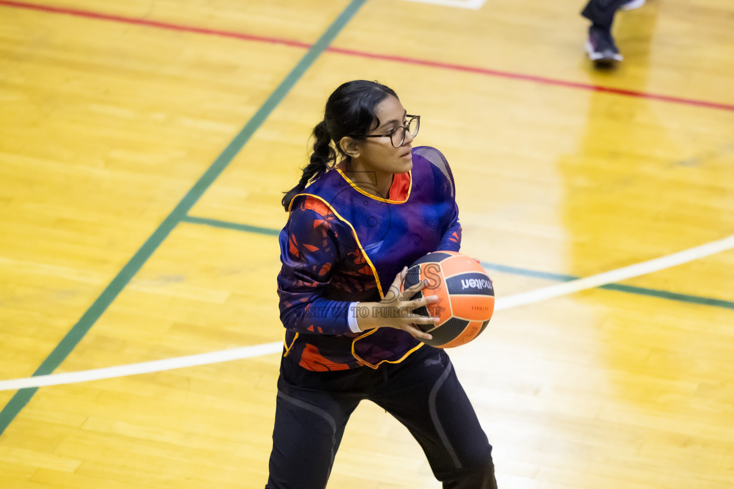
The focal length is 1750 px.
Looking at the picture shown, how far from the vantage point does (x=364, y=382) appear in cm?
548

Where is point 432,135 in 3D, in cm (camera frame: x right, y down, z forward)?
(44, -73, 1177)

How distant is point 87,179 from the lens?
10.8 metres

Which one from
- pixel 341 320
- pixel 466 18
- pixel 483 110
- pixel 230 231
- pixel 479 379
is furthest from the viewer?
pixel 466 18

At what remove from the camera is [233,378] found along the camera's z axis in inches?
321

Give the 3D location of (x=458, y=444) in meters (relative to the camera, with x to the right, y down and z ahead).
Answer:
(0.29, 0.63, 5.51)

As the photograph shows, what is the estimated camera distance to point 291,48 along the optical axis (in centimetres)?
1379

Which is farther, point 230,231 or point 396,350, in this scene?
point 230,231

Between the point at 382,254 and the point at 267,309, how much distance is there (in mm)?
3926

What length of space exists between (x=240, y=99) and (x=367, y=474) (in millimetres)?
5730

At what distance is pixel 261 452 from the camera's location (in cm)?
744

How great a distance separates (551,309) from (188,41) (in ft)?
18.9

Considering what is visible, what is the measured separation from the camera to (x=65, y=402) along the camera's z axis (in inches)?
310

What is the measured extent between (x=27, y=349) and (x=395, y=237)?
3724mm

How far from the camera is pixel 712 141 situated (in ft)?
38.4

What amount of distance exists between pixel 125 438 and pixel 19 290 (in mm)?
1897

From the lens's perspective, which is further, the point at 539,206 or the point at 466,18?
the point at 466,18

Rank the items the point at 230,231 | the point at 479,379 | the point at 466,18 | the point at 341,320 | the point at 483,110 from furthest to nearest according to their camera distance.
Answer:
the point at 466,18
the point at 483,110
the point at 230,231
the point at 479,379
the point at 341,320

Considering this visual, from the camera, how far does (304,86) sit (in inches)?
505

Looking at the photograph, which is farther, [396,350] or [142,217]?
[142,217]

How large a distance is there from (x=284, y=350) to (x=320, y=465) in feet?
1.30

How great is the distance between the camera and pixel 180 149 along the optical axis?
11453 millimetres

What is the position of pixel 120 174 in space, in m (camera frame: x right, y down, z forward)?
(-1.54, -0.44, 10.94)
